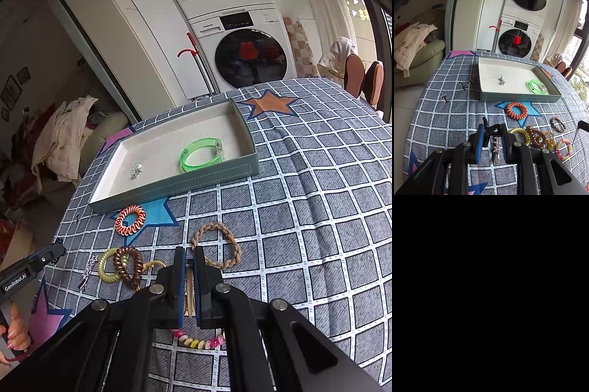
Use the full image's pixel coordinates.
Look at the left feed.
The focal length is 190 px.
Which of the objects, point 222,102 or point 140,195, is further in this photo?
point 222,102

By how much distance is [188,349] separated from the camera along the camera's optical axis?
0.13 metres

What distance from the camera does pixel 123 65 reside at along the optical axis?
850mm

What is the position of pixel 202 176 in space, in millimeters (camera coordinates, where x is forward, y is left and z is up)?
(244, -9, 26)

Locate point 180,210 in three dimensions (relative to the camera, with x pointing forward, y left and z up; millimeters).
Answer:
(250, 21, -19)

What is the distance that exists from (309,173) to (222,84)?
3.989 ft

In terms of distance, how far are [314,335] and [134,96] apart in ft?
4.21

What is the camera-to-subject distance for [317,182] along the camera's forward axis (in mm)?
193

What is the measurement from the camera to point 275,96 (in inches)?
14.52

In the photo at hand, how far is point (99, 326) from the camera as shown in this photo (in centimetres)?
4.6

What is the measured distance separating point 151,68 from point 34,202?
2721 millimetres

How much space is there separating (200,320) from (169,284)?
2.4cm

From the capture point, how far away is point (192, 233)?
220 mm

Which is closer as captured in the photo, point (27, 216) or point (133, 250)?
point (133, 250)

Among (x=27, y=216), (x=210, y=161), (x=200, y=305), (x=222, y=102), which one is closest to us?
(x=200, y=305)

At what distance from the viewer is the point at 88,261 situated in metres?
0.25

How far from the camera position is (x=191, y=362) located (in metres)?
0.12
